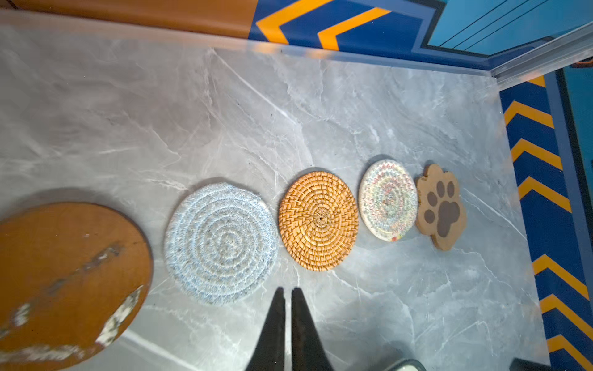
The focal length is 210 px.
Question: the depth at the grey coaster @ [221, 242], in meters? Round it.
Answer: 0.20

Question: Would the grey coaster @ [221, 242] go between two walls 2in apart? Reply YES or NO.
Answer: NO

